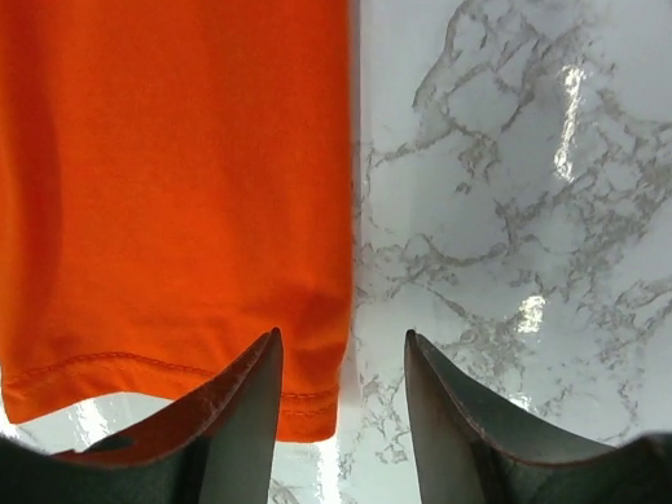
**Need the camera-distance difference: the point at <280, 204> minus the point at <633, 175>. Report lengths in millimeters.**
26

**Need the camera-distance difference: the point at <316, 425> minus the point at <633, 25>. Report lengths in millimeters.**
62

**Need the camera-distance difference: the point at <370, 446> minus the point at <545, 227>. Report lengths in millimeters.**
52

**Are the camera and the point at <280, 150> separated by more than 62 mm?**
yep

